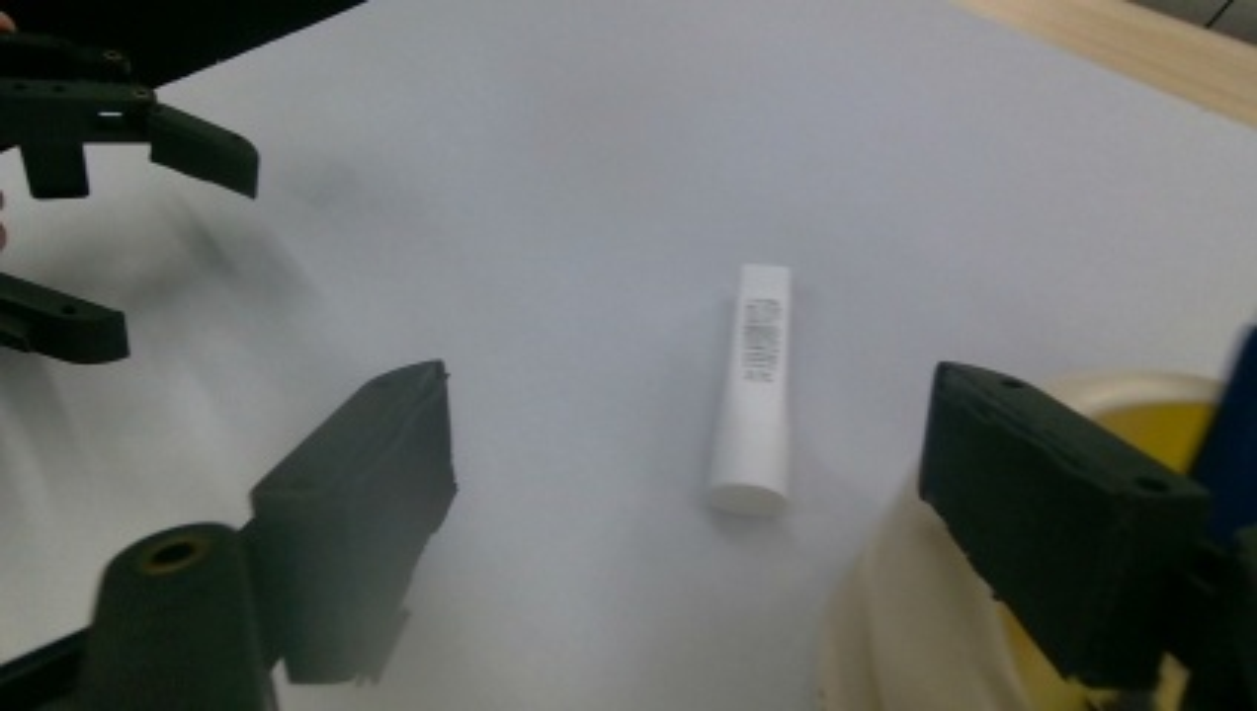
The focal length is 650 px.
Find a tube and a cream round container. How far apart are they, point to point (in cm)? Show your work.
Tube: pixel (754, 386), depth ≈ 20.5 cm
Cream round container: pixel (917, 623), depth ≈ 9.9 cm
Offset across the image ≈ 3.2 cm
Depth offset = 20.5 - 9.9 = 10.6 cm
Distance = √(offset across the image² + depth offset²) = √(3.2² + 10.6²) = 11.1 cm
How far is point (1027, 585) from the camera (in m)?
0.074
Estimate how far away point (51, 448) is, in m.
0.240
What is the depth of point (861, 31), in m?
0.341
